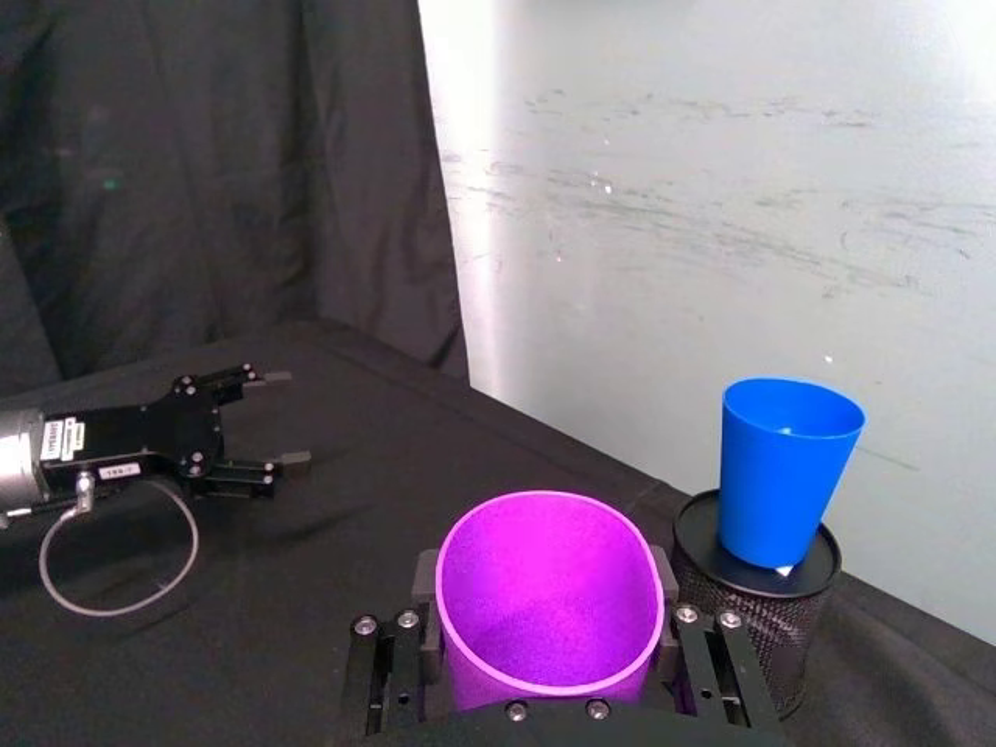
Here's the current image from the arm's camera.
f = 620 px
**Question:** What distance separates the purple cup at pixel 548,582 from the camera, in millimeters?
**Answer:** ~172 mm.

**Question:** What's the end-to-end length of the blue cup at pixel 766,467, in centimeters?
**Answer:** ~9.5 cm.

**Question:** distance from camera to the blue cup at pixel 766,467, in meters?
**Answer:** ~0.278 m.

